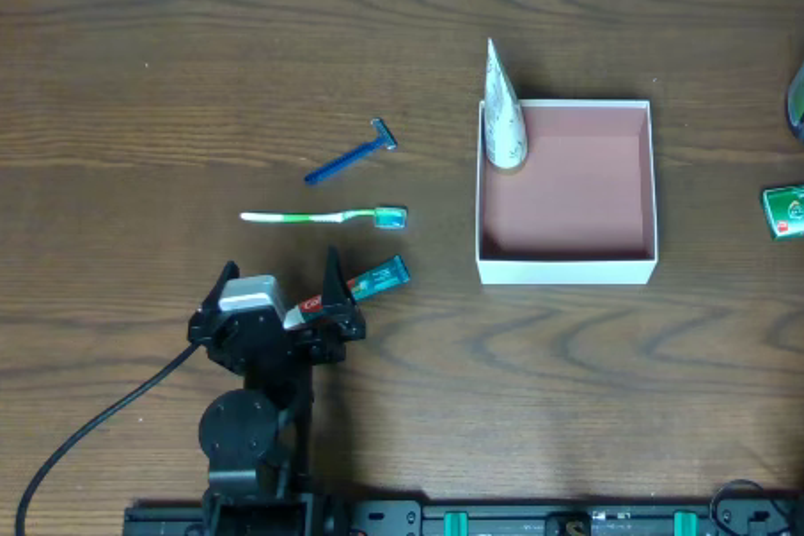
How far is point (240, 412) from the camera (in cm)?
59.5
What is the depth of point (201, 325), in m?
0.70
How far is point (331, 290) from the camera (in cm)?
71.0
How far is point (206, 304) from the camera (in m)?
0.71
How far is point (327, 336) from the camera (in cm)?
69.2
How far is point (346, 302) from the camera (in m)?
0.70
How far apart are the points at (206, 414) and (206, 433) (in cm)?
1.4
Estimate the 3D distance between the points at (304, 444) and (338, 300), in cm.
12.2
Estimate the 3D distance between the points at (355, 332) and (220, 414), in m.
0.17
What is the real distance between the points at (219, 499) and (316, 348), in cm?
14.1
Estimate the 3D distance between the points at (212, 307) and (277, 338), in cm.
7.0
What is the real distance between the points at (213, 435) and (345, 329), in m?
0.17
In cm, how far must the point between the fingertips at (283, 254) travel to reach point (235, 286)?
5.3
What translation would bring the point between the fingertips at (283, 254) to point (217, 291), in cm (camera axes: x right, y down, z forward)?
-4.7, 3.1, -3.8
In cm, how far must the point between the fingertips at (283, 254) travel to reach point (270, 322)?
8.2
